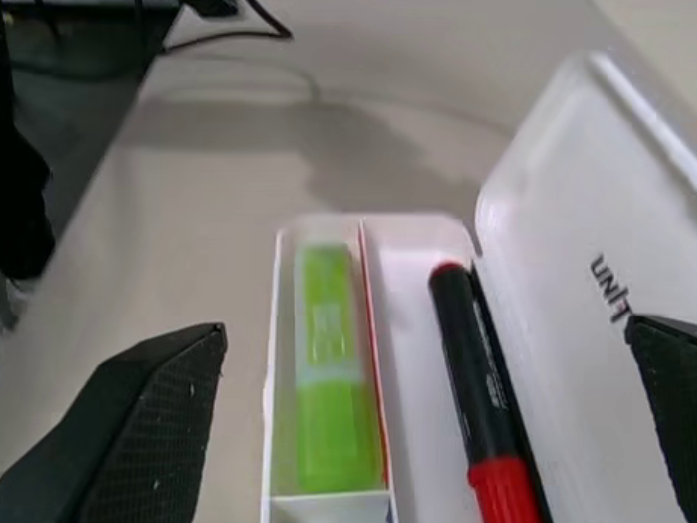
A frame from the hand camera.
Point [174, 174] or point [407, 100], farther from camera?
Answer: point [407, 100]
Which is the closer of the two, point [679, 493] or point [478, 330]?
Answer: point [679, 493]
Work out which of point [157, 457] and point [602, 130] is closer to the camera.
Answer: point [157, 457]
What distance separates point [378, 458] from the camera (centimetres)?
Answer: about 18.5cm
